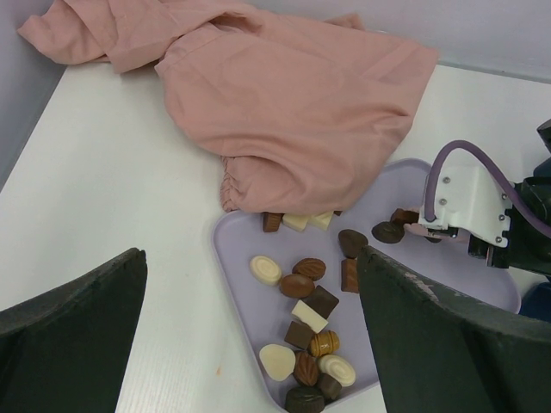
**Question:** Which side of the gripper, from the camera's view, would an incorrect description put the chocolate located at x=321, y=300 on, right or left?
Options: right | left
**Answer:** left

**Question:** Suppose the lilac tray located at x=441, y=261 and a cup placed at the exact middle of the image trade positions. Which way does the lilac tray located at x=441, y=261 travel, left or right?
Options: right | left
**Answer:** left

**Question:** Would the lilac tray located at x=441, y=261 mostly fit inside a crop of the image's left half?
Options: no | yes
**Answer:** no

